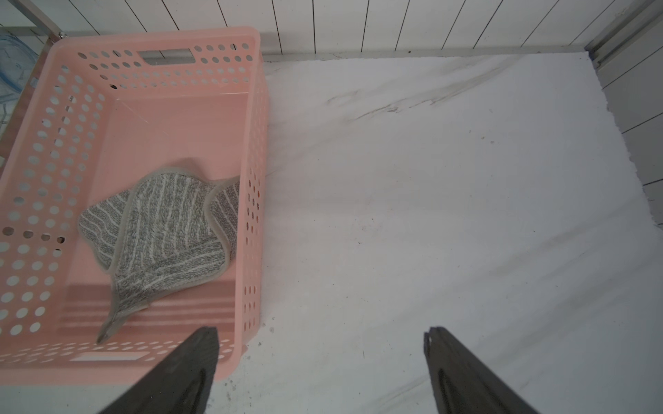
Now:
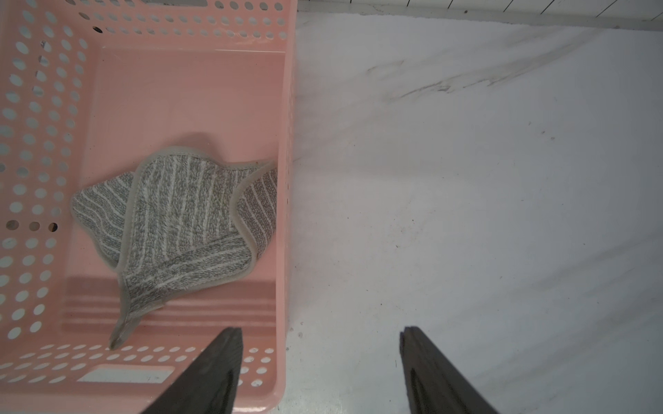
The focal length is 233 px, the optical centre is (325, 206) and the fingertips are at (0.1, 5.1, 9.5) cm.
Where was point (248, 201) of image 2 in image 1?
[221, 204]
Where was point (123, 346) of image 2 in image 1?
[108, 341]
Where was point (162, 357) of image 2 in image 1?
[142, 347]
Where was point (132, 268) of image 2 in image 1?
[122, 270]
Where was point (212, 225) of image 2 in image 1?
[193, 229]
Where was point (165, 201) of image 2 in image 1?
[154, 210]
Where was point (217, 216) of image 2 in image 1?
[198, 222]
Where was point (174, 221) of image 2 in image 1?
[161, 227]
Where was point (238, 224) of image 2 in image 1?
[215, 227]
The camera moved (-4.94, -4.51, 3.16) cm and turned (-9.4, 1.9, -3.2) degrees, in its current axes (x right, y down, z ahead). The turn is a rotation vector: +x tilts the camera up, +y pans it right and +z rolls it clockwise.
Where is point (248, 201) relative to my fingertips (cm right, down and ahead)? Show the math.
Match in image 1: (221, 204)
Lens distortion: small
Without the rotation = (221, 204) rotated by (9.4, -1.9, 3.2) degrees = (211, 159)
Shift in y = 159 − 201 = -42 px
Pixels from centre = 159 − 206 = -47 px
Depth = (focal length × move down − pixels from centre × move ahead) ÷ shift = (233 × (-4.51) − (-47) × 3.16) ÷ (-42) = (-1050.83 − (-148.52)) ÷ (-42) = -902.31 ÷ (-42) = 21.5 cm
Right of the camera = (x − centre x) × depth ÷ focal length = (248 − 325) × 21.5 ÷ 233 = -7.1 cm
Down from the camera = (y − centre y) × depth ÷ focal length = (201 − 206) × 21.5 ÷ 233 = -0.5 cm
Offset = (right, down, depth) − fingertips = (-7.1, -0.5, 21.5) − (0.1, 5.1, 9.5) = (-7.2, -5.6, 12.0) cm
Between the fingers? no
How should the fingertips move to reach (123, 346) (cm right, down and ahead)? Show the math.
Match in image 1: (108, 341)
Lens distortion: small
Without the rotation = (108, 341) rotated by (9.4, -1.9, 3.2) degrees = (104, 286)
Shift in y = 286 − 346 = -60 px
Pixels from centre = 286 − 206 = 80 px
Depth = (focal length × move down − pixels from centre × move ahead) ÷ shift = (233 × (-4.51) − 80 × 3.16) ÷ (-60) = (-1050.83 − 252.8) ÷ (-60) = -1303.63 ÷ (-60) = 21.7 cm
Right of the camera ≈ -18.9 cm
Down from the camera ≈ 12.2 cm
Offset = (right, down, depth) − fingertips = (-18.9, 12.2, 21.7) − (0.1, 5.1, 9.5) = (-19.0, 7.1, 12.2) cm
Between the fingers? no
